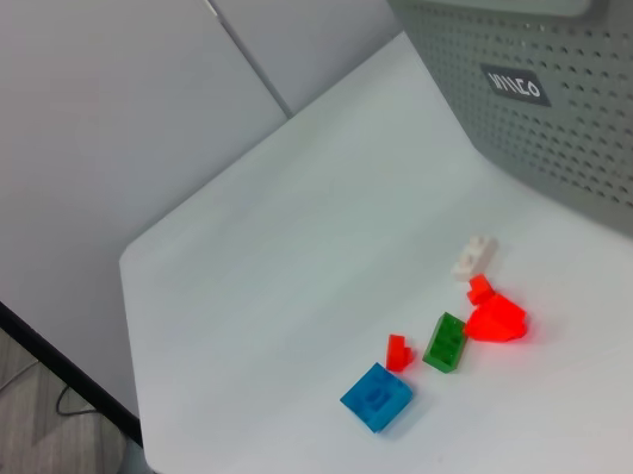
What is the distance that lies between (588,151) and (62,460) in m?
2.040

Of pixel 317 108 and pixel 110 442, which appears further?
pixel 110 442

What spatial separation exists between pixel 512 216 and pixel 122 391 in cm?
61.3

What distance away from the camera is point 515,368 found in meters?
0.380

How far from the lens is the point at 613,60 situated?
292 millimetres

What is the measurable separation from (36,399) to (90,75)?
79.20 inches

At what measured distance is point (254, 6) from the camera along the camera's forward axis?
78.3 centimetres

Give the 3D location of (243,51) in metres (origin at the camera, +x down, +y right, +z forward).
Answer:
(-0.203, -0.080, 0.798)

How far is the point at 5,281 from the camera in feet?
2.659

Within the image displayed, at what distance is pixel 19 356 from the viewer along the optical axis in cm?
286.3

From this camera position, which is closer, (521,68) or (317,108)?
(521,68)

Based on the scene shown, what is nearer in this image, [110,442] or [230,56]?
[230,56]

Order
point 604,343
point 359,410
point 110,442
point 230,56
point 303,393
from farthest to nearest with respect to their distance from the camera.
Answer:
1. point 110,442
2. point 230,56
3. point 303,393
4. point 359,410
5. point 604,343

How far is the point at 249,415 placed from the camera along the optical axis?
480mm

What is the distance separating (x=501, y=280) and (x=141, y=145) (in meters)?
0.490

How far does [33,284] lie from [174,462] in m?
0.412

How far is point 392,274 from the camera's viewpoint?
50.2 cm

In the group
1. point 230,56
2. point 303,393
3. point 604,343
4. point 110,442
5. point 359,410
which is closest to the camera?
point 604,343

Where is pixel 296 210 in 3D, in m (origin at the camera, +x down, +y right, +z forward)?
(-0.025, -0.019, 0.658)

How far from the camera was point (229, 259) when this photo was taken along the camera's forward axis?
66.3 centimetres

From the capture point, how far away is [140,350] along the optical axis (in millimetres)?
633

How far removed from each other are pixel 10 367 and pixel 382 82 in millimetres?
2522

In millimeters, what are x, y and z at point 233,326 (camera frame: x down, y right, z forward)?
(72, -66, 573)
